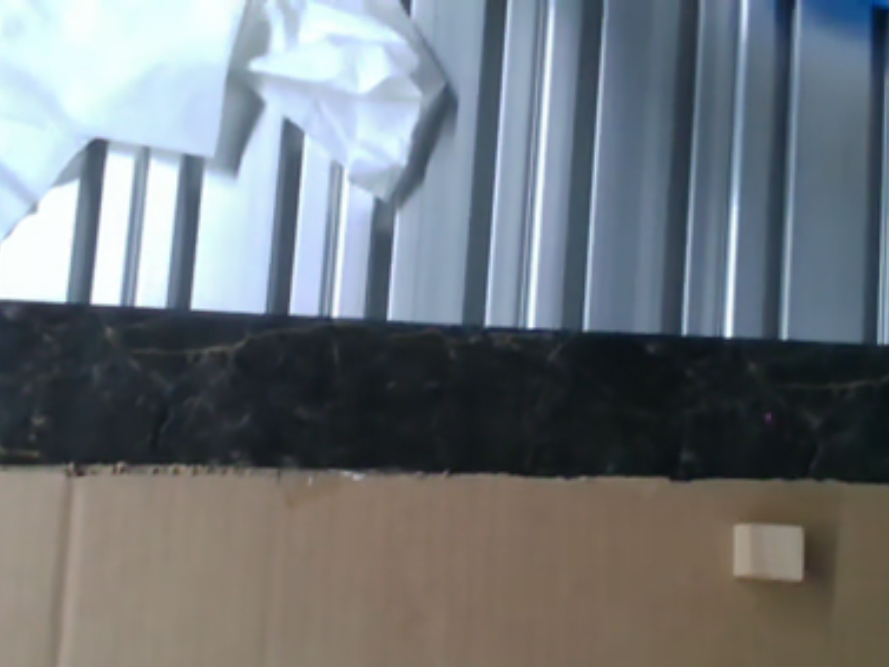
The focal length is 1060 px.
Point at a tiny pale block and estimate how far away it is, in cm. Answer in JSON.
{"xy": [767, 543], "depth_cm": 39.1}
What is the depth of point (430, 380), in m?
0.42
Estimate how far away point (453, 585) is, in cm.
40.8
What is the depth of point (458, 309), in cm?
42.8
